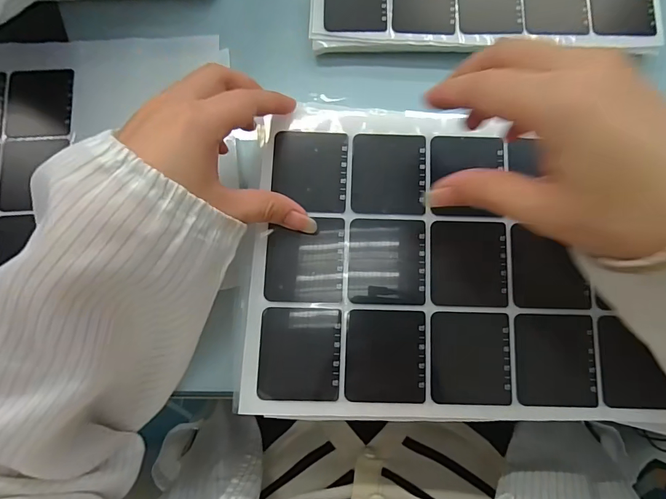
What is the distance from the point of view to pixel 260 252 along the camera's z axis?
0.260 metres

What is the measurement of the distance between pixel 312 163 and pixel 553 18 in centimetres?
22.6

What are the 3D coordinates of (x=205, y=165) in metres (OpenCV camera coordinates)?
(-0.065, -0.044, 0.213)

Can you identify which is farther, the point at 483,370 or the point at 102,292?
the point at 483,370

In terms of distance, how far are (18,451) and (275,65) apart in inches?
12.47

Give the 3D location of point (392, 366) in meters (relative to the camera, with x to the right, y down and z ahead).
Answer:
(0.037, 0.073, 0.242)

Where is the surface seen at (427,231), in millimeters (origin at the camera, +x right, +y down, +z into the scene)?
(62, -11, 254)

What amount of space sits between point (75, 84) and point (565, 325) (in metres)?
0.403

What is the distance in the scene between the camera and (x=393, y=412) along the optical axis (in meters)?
0.238

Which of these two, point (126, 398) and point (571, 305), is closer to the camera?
point (571, 305)

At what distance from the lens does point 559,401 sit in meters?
0.230

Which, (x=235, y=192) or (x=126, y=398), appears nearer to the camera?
(x=235, y=192)

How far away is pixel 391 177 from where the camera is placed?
26.2 centimetres

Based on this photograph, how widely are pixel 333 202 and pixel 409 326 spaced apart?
95mm

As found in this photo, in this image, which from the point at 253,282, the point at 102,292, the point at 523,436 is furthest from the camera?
the point at 523,436

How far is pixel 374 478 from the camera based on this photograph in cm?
31.9

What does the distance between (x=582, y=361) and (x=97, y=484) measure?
1.057 feet

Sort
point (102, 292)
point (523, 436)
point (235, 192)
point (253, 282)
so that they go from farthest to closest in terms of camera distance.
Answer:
1. point (523, 436)
2. point (253, 282)
3. point (235, 192)
4. point (102, 292)

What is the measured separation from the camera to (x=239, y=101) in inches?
8.94

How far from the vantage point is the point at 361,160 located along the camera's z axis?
0.873 ft

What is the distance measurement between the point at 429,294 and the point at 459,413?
7.5cm

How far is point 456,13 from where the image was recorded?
304 millimetres

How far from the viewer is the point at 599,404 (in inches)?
8.95
